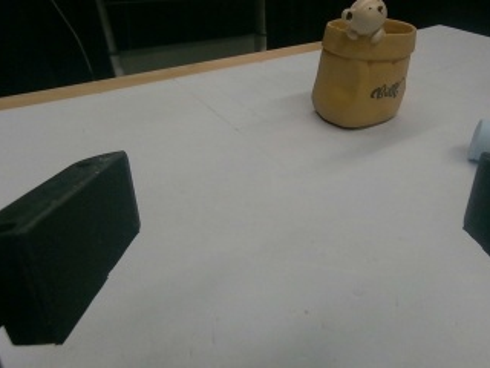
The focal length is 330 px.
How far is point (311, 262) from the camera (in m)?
0.173
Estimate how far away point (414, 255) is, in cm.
17.9
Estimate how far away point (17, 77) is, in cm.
132.6
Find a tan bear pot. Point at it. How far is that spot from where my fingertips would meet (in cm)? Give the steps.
Where the fingertips would meet: pixel (300, 170), depth ≈ 10.8 cm
Tan bear pot: pixel (360, 85), depth ≈ 26.7 cm
Ahead = object depth − fingertip depth = 26.7 − 10.8 = 15.9 cm
Right of the fingertips ≈ 5.6 cm
Down from the fingertips ≈ -7.6 cm
Straight-line distance = √(ahead² + right² + down²) = √(15.9² + 5.6² + (-7.6)²) = 18.5 cm
